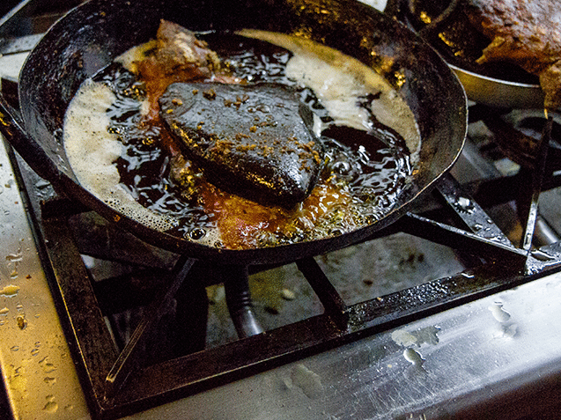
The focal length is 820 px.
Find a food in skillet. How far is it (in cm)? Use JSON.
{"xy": [239, 151], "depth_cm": 68.8}
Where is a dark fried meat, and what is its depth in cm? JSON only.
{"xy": [532, 17], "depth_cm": 80.4}
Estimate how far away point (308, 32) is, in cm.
86.3
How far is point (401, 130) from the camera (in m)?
0.769
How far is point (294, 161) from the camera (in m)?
0.687
